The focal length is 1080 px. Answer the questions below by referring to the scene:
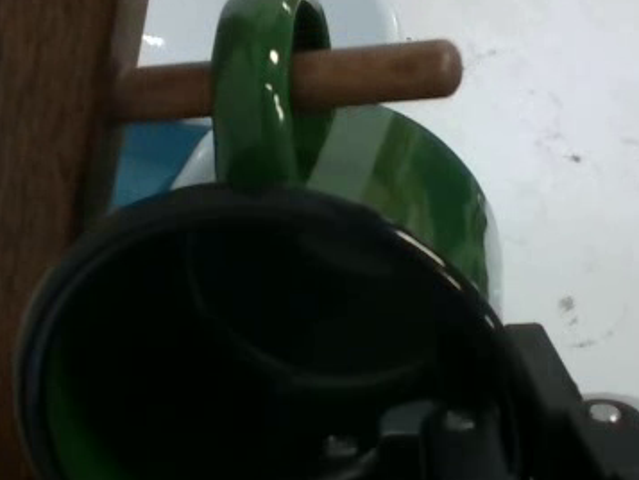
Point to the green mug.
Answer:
(428, 192)

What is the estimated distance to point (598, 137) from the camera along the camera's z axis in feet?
1.681

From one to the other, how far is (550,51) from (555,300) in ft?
0.634

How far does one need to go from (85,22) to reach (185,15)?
236mm

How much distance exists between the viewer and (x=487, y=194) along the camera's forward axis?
1.488 feet

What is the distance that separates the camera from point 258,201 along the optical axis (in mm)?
163

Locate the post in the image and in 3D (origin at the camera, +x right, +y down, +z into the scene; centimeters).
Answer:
(51, 101), at (-5.3, -2.7, 21.4)

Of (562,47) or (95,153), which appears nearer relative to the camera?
(95,153)

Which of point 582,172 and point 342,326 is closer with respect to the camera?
point 342,326

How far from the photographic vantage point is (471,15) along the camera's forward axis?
0.567 m

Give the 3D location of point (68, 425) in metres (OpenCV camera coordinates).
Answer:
(-0.045, 0.034, 0.195)

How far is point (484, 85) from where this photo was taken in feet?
1.702

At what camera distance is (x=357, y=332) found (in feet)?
0.761

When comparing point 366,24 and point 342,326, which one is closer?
point 342,326

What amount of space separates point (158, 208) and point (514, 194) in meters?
0.312

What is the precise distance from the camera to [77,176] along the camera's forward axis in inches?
8.85

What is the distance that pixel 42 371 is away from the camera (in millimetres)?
180

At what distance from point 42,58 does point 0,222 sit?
0.045 metres

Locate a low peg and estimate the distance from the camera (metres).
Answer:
(373,70), 0.179 metres

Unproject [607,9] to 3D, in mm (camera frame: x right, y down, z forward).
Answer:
(163, -130, 619)
